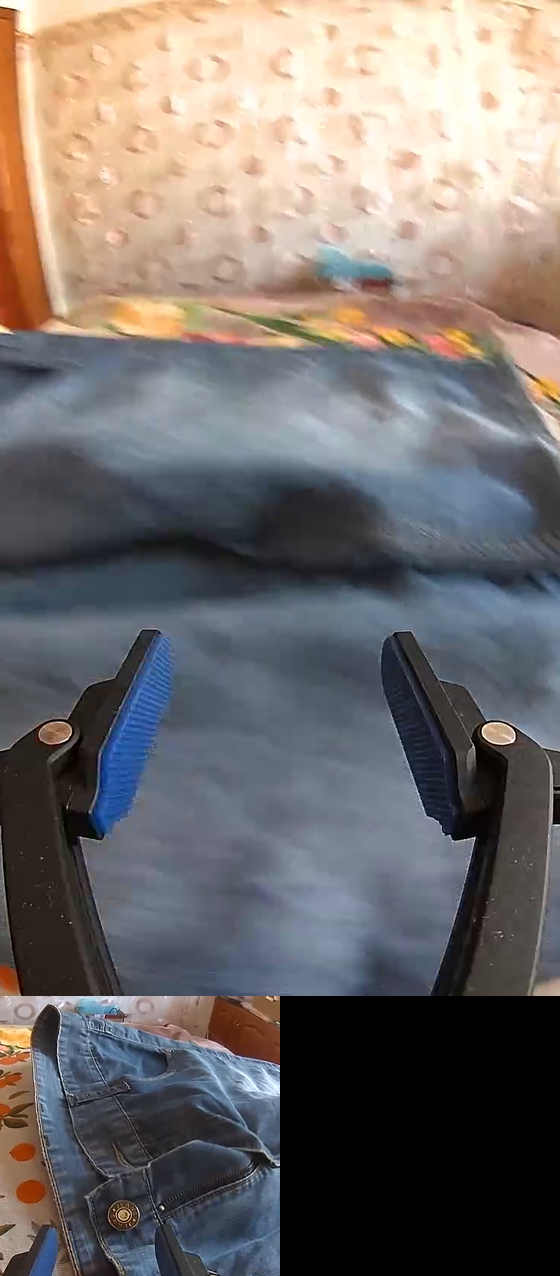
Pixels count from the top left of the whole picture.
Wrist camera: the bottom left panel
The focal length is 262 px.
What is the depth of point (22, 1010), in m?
1.550
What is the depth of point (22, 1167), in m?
0.183
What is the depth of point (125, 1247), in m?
0.143
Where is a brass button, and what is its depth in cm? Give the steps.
Location: (123, 1215)
Edges: (107, 1215), (139, 1215)
Size in pixels = 139 - 107 = 32 px
Physical size ≈ 1.9 cm
Distance = focal length · physical size / size in pixels = 262 · 1.9 / 32 = 15.6 cm
